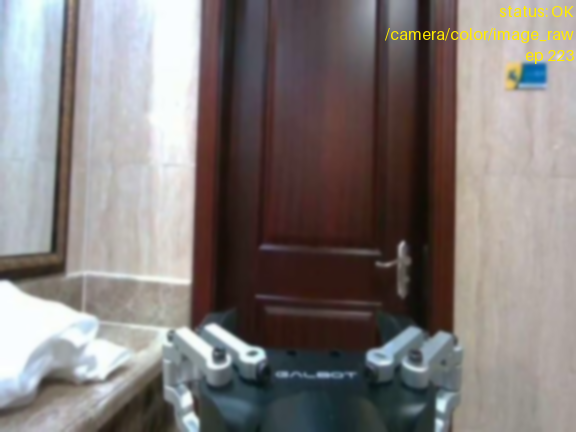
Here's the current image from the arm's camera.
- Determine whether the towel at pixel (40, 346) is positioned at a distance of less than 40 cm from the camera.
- no
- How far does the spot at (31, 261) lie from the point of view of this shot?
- 74.2 cm
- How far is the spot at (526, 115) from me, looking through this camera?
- 86.5 cm
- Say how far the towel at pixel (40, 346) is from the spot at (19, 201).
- 66.0 cm
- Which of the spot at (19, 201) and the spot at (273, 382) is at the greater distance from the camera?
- the spot at (19, 201)
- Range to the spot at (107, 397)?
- 55.8 cm
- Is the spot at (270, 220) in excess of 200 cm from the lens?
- no
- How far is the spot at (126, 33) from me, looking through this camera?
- 96.6 cm
